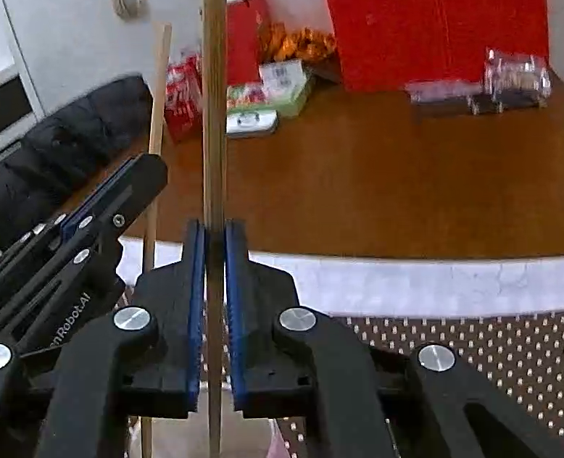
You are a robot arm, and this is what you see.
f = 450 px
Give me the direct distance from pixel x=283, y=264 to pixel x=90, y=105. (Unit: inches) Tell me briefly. About 23.7 inches.
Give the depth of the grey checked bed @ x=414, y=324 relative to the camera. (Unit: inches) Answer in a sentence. I can't see the grey checked bed here.
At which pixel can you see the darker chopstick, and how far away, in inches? x=212, y=35, 4.2 inches
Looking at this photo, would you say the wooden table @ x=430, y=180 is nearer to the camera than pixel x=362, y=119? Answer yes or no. Yes.
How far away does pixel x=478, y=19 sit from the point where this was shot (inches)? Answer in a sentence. It's 25.5 inches away.
